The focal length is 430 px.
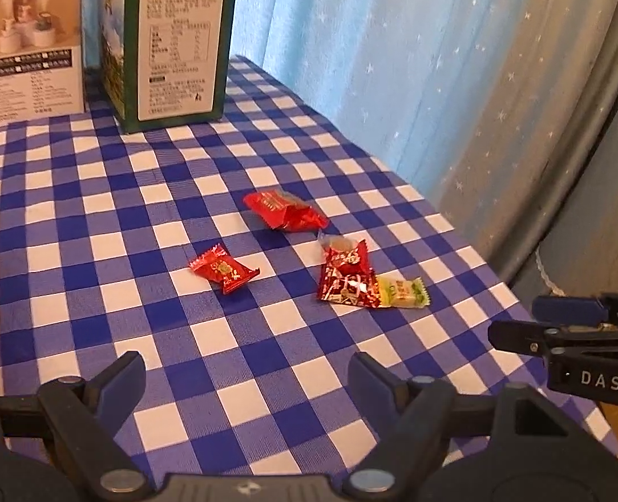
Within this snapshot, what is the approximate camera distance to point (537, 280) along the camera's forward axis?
118.0cm

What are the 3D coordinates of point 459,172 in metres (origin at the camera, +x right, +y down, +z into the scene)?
(0.450, -0.229, 1.195)

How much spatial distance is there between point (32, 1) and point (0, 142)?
0.17m

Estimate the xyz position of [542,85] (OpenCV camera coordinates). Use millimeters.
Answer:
(636, -433, 953)

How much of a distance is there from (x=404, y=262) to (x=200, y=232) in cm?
19.1

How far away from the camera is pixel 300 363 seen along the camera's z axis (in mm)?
295

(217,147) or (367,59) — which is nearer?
(217,147)

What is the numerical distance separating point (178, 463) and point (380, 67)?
842 millimetres

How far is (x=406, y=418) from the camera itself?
0.08m

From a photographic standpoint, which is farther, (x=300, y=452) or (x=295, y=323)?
(x=295, y=323)

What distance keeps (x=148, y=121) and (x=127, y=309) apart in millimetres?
260

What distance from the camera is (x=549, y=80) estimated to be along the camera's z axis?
93.3 centimetres

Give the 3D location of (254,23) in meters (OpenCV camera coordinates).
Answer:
(-0.089, -0.423, 0.710)

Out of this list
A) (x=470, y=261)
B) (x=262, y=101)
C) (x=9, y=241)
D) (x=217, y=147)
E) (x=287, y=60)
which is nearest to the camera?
(x=9, y=241)

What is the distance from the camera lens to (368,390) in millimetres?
118

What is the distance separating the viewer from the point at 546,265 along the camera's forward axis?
1167mm

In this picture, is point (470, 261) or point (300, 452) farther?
point (470, 261)

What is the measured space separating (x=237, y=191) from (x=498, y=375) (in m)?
0.30

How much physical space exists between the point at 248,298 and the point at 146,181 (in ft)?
0.55

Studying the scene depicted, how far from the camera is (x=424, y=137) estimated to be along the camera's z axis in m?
1.03

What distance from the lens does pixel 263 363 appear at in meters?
0.29

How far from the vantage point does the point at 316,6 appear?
2.428 feet

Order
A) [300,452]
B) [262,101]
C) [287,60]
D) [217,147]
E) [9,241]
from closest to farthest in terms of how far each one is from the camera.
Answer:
[300,452] < [9,241] < [217,147] < [262,101] < [287,60]
